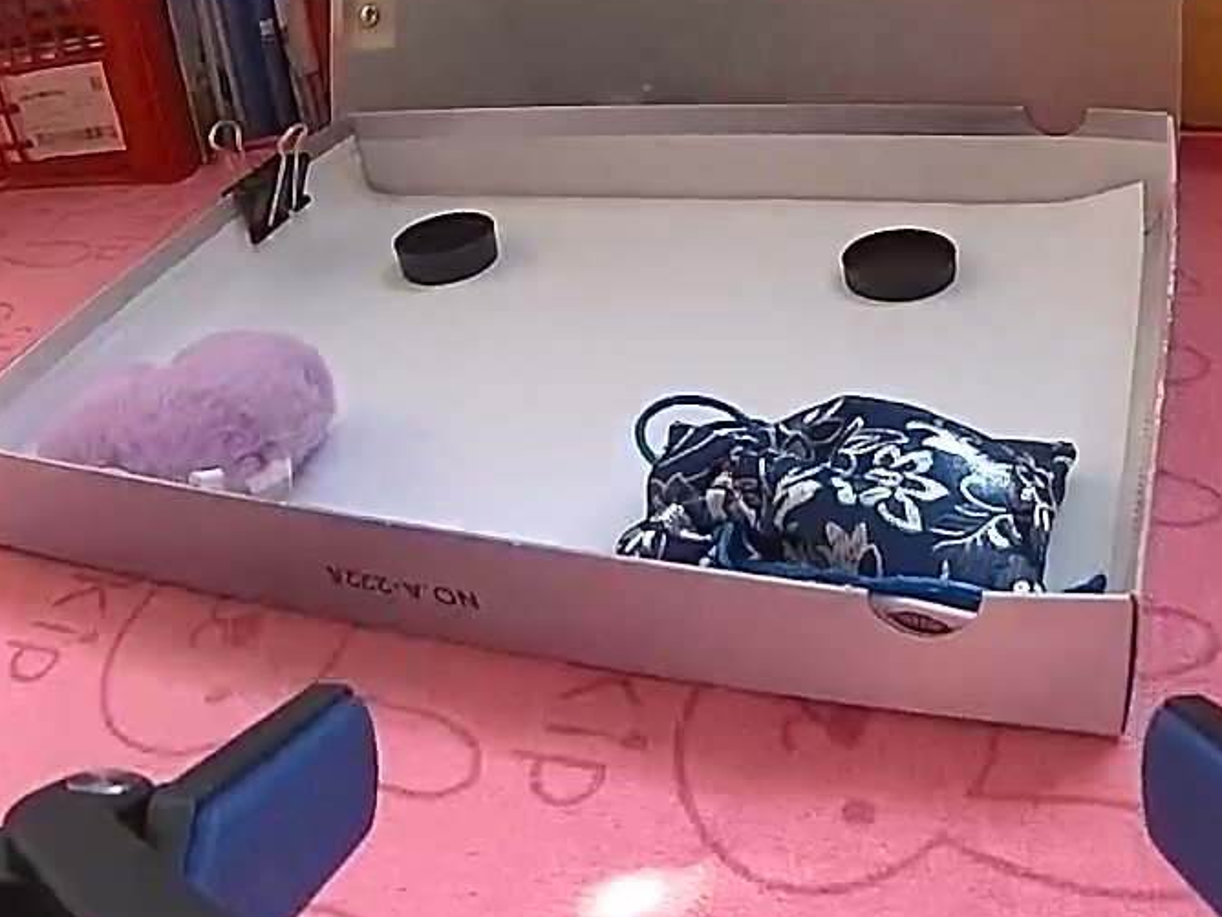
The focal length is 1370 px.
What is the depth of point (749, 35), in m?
0.45
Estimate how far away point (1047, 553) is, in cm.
27.6
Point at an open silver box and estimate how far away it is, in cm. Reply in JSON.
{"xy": [606, 634], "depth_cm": 26.2}
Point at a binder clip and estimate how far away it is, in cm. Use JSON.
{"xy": [277, 185], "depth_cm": 43.7}
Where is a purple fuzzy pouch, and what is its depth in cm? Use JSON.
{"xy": [194, 405], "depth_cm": 30.7}
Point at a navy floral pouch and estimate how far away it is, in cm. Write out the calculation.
Position in the image: (862, 496)
Edge pixels: (645, 460), (1055, 523)
Span in pixels = √((1055 − 645)² + (523 − 460)²) = 415 px
Actual span ≈ 8.5 cm
Distance from the camera = focal length × actual span ÷ span in pixels = 1370 × 8.5 ÷ 415 = 28.1 cm
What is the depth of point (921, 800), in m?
0.24
